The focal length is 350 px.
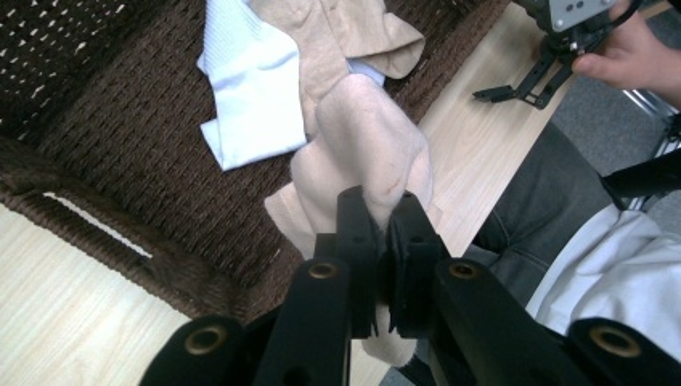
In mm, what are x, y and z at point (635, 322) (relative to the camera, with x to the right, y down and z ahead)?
(350, 153, 412)

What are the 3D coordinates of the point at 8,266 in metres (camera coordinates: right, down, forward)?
(-0.282, 0.062, 0.295)

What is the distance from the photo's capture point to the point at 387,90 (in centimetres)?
36.7

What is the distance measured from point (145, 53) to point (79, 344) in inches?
10.55

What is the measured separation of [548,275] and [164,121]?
0.51 metres

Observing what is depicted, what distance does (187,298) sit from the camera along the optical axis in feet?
0.72

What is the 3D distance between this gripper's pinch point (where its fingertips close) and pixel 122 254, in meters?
0.18

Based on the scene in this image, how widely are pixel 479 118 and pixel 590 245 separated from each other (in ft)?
0.86

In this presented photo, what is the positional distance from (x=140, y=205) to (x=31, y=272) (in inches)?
4.10

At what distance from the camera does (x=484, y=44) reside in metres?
0.40

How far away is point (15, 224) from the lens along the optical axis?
29.7 centimetres

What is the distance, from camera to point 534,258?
1.622 ft

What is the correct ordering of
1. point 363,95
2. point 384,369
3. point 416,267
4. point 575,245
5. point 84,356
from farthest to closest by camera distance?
1. point 575,245
2. point 384,369
3. point 84,356
4. point 363,95
5. point 416,267

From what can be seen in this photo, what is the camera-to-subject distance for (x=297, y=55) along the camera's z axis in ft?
1.09

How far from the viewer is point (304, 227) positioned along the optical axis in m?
0.17

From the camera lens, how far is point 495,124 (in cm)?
40.1

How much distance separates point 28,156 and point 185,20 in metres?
0.18

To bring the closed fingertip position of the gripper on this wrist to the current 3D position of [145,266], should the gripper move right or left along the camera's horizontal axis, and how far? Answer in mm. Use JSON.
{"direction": "left", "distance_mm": 135}

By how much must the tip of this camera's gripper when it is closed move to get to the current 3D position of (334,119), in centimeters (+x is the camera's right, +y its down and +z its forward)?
(-1.2, -3.4, 1.1)

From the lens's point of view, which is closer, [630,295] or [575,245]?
[630,295]

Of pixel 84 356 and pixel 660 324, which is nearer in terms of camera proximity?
pixel 84 356

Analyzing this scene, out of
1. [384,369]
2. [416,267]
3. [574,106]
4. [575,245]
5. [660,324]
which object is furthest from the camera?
[574,106]

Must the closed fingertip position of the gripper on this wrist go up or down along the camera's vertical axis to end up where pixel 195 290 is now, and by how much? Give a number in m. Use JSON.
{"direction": "down", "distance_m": 0.059}

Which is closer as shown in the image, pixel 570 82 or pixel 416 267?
pixel 416 267

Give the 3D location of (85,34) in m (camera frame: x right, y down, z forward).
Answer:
(-0.220, -0.137, 0.298)

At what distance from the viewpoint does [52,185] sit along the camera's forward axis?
237 mm

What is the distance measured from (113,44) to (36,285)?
0.22 metres
